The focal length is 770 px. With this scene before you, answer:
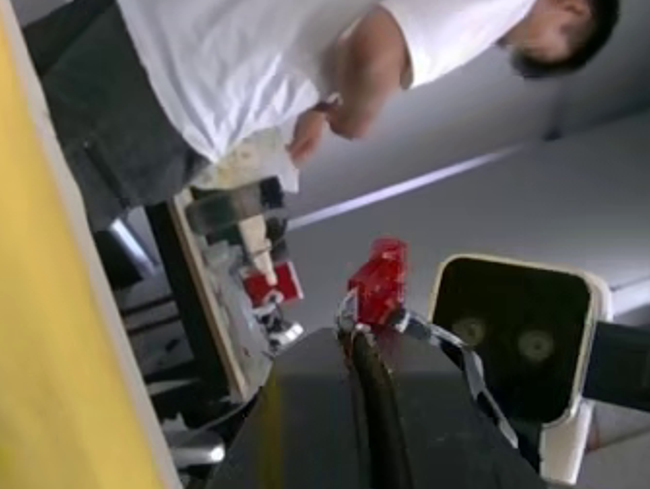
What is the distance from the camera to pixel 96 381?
0.505m

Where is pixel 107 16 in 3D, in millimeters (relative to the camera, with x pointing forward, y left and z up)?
(1134, 326, 340)

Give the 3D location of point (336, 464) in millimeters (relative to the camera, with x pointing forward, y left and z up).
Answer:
(66, -1, -19)

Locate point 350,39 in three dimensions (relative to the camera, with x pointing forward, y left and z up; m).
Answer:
(1.148, -0.034, 0.302)

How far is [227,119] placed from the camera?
46.36 inches

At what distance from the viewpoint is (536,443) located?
21.0 cm

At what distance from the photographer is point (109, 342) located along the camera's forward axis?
585 millimetres

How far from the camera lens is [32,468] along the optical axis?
0.345m

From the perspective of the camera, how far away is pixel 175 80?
3.684 ft

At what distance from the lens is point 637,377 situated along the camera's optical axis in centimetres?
20.5

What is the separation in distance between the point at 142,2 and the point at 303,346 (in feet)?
3.698

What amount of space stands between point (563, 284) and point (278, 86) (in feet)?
3.303

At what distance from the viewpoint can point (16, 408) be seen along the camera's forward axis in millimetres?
353

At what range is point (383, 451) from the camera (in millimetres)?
73

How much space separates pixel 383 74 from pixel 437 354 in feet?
3.594
